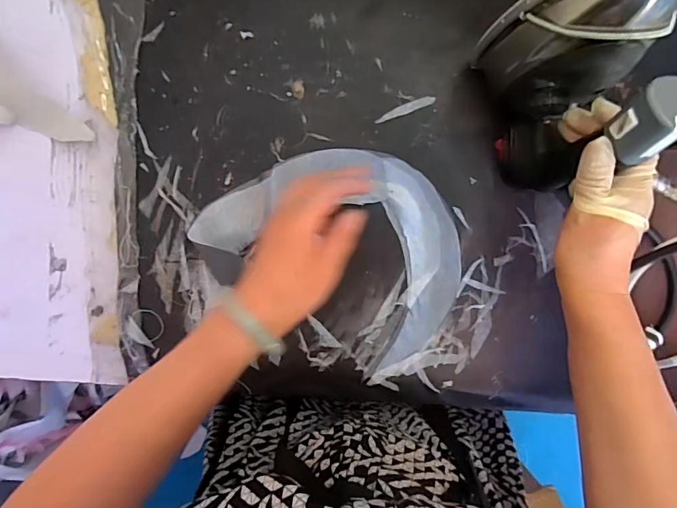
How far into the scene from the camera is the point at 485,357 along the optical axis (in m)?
0.47

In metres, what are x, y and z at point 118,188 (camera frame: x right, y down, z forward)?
(-0.215, -0.063, 0.439)

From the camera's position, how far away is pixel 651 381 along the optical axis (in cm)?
32.2

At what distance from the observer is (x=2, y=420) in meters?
0.82

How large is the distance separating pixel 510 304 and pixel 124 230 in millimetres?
397

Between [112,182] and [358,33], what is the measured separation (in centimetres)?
28.0

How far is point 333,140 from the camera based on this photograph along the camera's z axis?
0.45 metres

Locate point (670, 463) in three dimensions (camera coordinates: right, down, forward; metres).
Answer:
(0.218, 0.137, 0.300)

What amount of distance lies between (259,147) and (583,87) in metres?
0.28

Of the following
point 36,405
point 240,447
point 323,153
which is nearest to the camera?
point 323,153

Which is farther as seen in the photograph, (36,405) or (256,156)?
(36,405)

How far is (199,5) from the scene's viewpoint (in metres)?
0.42

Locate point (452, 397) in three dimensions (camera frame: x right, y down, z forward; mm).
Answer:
(121, 153, 483)

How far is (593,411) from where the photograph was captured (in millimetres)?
338

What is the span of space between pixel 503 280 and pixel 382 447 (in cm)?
20.6

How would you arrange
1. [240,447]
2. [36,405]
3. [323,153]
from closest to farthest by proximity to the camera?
[323,153], [240,447], [36,405]

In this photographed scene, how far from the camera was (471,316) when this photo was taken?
1.542 ft

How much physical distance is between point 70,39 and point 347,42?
26.6 cm

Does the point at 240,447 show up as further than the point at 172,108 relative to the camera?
Yes

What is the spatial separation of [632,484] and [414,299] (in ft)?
0.74

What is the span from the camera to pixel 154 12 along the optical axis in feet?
1.39

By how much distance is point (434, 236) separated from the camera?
1.485ft
